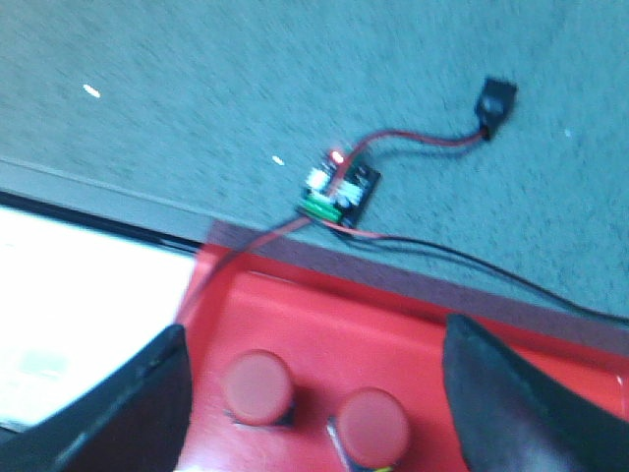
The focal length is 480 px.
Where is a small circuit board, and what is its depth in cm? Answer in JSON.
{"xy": [341, 206], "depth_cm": 26.4}
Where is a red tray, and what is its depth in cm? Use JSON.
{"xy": [346, 336], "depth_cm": 34.0}
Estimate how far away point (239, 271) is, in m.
0.352
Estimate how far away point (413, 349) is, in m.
0.338
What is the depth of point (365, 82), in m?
0.327
